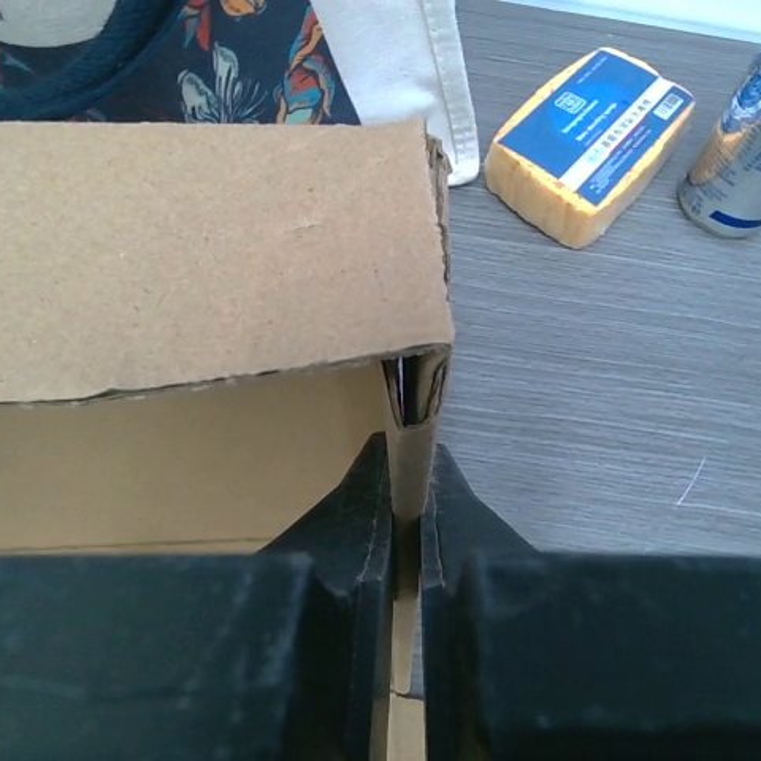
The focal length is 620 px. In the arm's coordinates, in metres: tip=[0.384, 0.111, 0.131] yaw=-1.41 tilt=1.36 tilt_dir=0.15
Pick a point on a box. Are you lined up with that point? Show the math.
Box: at (172, 321)
Going straight down, the gripper lands at: (407, 454)
Gap right in the picture ≈ -0.034 m
Gap up in the picture ≈ -0.009 m, ignoring height (the point only appears above the landing spot because of the viewpoint)
Picture right, in the arm's axes = (cos(yaw), sin(yaw)) = (cos(-1.41), sin(-1.41)) = (0.160, -0.987)
Picture up, in the arm's axes = (-sin(yaw), cos(yaw)) = (0.987, 0.160)
Move = gap right × picture right + gap up × picture up = -0.034 × (0.160, -0.987) + (-0.009) × (0.987, 0.160) = (-0.014, 0.032) m
Target = tip + move = (0.384, 0.111) + (-0.014, 0.032) = (0.370, 0.143) m
Length of the move = √((-0.014)² + 0.032²) = 0.035 m
Lined up (within 0.02 m)? 0.035 ≥ 0.02, so no
